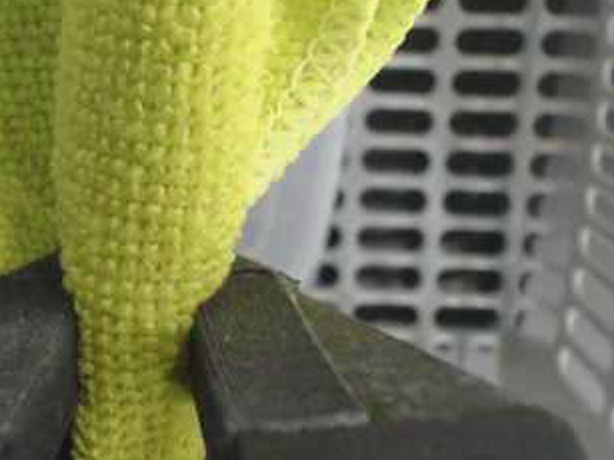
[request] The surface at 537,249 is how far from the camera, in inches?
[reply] 18.6 in
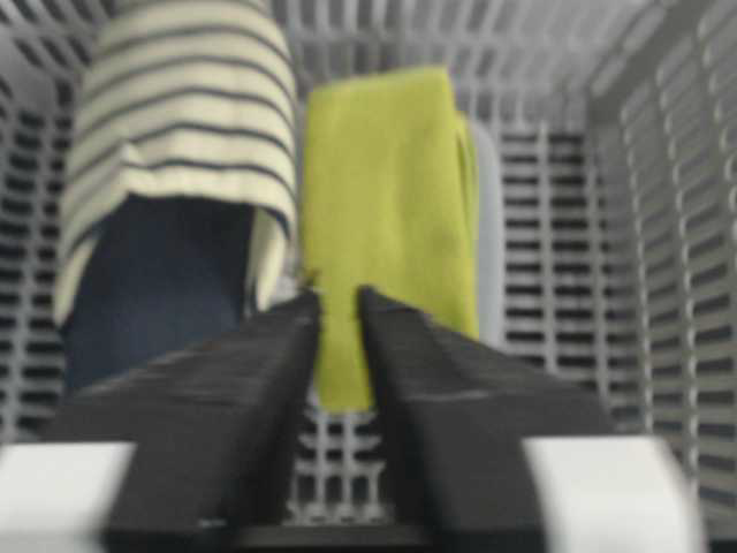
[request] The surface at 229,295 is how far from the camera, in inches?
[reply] 12.8 in
